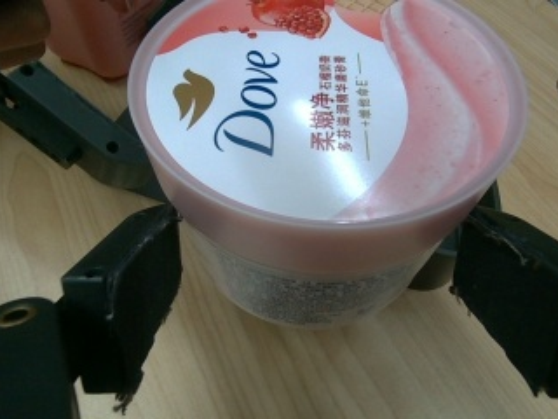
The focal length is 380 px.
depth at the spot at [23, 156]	0.223 meters
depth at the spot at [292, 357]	0.175 meters
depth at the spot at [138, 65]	0.083 meters
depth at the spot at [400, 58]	0.084 meters
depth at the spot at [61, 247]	0.195 meters
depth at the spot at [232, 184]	0.068 meters
